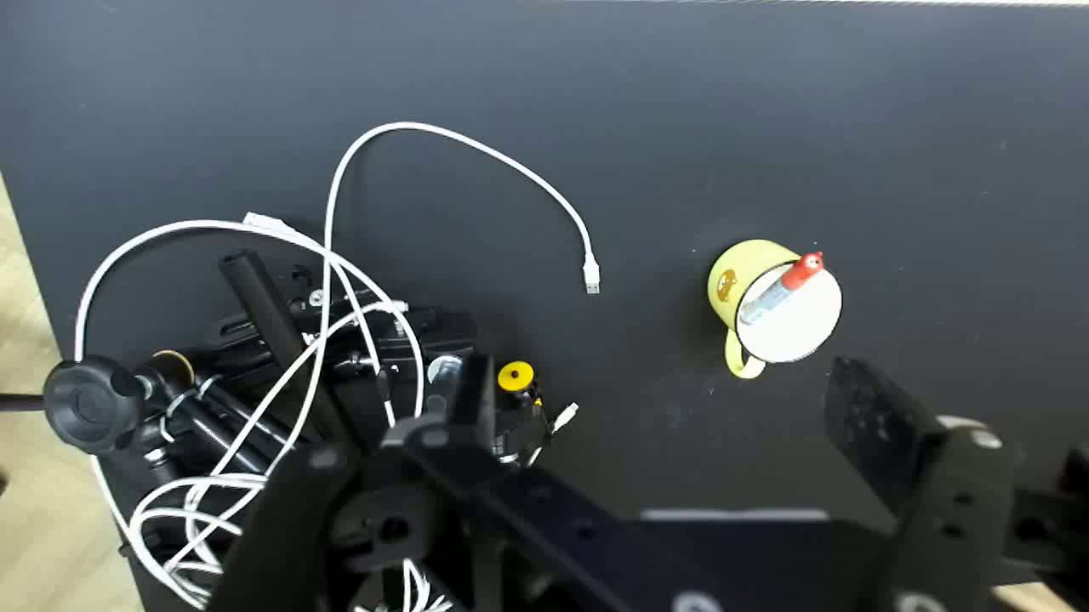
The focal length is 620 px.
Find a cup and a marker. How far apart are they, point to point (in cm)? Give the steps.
Cup: at (788, 332), depth ≈ 54.2 cm
Marker: at (806, 266), depth ≈ 49.7 cm
Gap across the image ≈ 5.5 cm
Depth gap = 54.2 − 49.7 = 4.5 cm
Distance = √(gap across the image² + depth gap²) = √(5.5² + 4.5²) = 7.1 cm
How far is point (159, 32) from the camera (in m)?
0.474
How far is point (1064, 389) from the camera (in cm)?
72.7
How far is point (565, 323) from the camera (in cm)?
61.1
